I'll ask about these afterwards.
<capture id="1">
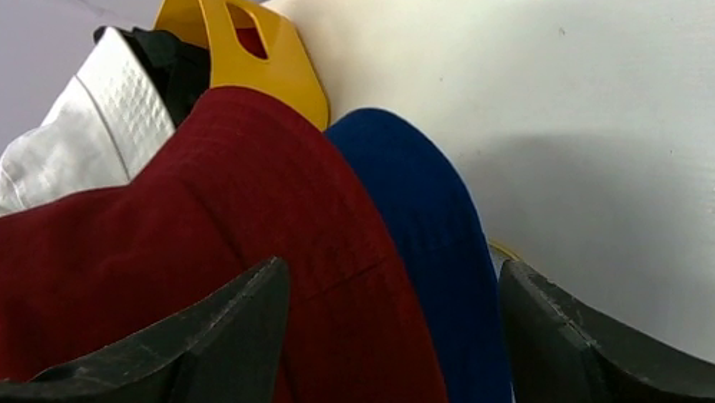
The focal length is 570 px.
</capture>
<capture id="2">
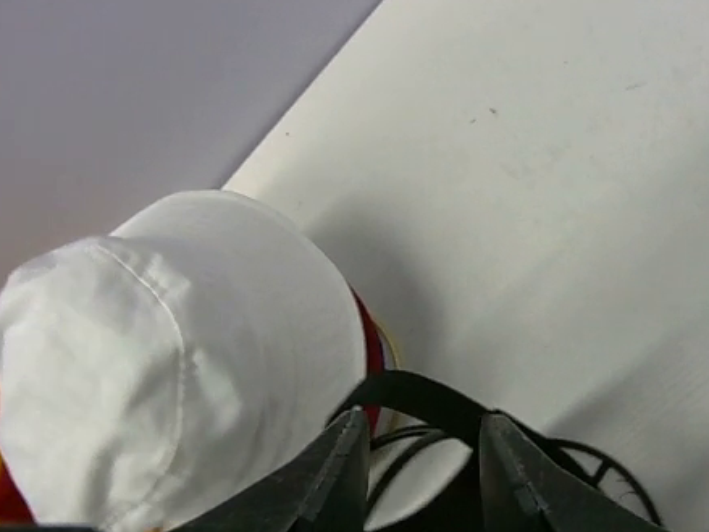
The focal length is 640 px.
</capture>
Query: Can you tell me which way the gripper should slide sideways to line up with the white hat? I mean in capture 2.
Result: left
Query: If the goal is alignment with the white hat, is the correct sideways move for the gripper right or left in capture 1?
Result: left
